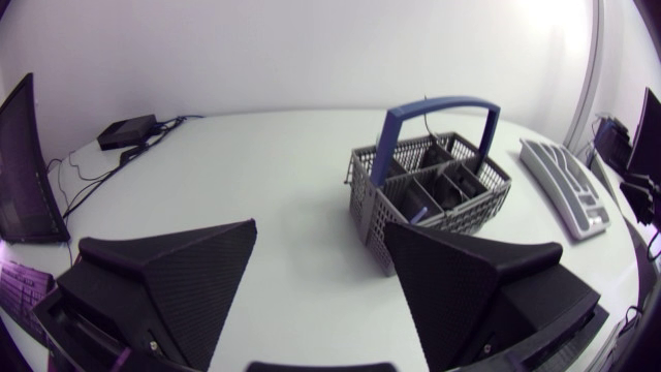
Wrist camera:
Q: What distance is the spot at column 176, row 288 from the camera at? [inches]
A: roughly 1.9 in
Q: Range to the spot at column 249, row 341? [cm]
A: roughly 21.7 cm
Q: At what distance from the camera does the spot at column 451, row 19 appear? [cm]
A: roughly 54.4 cm
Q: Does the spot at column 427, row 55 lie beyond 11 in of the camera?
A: yes
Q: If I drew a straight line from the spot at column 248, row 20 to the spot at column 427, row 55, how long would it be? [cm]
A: roughly 55.3 cm
